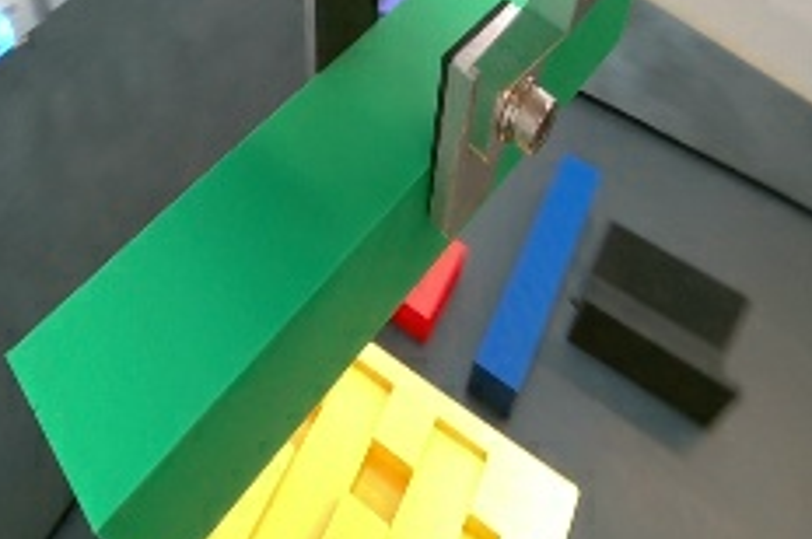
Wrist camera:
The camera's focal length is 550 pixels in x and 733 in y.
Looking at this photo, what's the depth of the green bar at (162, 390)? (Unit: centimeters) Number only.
11.6
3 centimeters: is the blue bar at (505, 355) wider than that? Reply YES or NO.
YES
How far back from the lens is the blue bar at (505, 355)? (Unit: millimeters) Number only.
421
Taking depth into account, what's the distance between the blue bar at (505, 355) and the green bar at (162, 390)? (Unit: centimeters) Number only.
34.3
